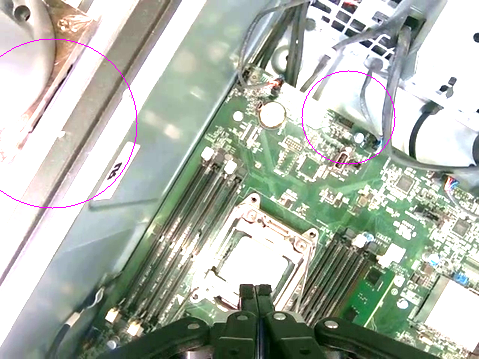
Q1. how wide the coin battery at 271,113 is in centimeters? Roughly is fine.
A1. 2

